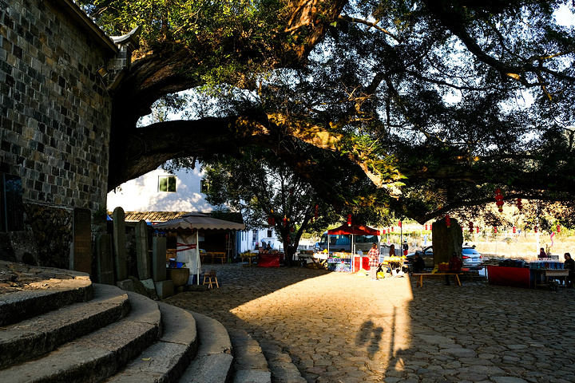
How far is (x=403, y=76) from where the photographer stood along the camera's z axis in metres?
12.8

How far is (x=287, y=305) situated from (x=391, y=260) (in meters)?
10.1

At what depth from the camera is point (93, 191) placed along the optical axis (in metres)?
9.67

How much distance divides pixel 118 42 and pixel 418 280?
1354 cm

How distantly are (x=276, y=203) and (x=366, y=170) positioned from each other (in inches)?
631

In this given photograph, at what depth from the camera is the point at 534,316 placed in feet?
28.8

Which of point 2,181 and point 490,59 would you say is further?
point 490,59

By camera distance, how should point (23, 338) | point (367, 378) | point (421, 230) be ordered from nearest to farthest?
1. point (23, 338)
2. point (367, 378)
3. point (421, 230)

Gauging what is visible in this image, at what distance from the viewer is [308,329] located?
7.32 meters

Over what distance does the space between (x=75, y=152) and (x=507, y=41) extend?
1169cm

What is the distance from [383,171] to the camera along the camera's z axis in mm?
9523

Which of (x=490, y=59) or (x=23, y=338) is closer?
(x=23, y=338)

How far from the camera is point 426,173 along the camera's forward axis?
439 inches

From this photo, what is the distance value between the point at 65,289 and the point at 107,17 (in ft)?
33.1

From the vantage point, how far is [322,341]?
6.48m

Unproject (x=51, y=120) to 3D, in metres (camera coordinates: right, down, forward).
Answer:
(-4.44, -1.33, 7.96)

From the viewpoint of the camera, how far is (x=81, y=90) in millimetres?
9094

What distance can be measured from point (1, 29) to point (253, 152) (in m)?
9.88

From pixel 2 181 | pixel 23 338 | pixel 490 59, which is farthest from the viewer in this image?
pixel 490 59

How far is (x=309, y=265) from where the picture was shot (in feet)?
78.3

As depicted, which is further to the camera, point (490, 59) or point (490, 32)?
point (490, 32)

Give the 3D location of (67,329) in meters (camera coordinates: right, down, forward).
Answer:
(-1.63, 1.02, 3.13)

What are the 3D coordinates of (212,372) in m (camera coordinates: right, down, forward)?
(-0.67, 1.61, 3.78)
